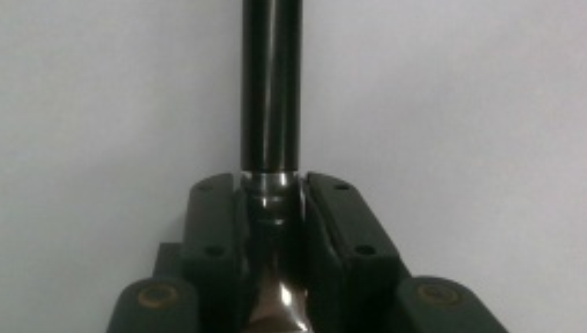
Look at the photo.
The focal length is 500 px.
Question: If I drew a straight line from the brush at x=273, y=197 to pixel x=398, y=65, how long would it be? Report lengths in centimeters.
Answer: 6.6 centimetres

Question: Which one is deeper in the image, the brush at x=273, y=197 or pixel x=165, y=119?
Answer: pixel x=165, y=119

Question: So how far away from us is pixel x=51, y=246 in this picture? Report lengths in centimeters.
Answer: 10.9 centimetres

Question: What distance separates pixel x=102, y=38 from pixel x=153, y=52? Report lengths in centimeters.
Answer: 1.2 centimetres

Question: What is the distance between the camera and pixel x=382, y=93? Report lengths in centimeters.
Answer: 13.5 centimetres

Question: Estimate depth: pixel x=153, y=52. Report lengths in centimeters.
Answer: 11.7 centimetres

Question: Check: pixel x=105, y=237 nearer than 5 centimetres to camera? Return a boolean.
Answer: false

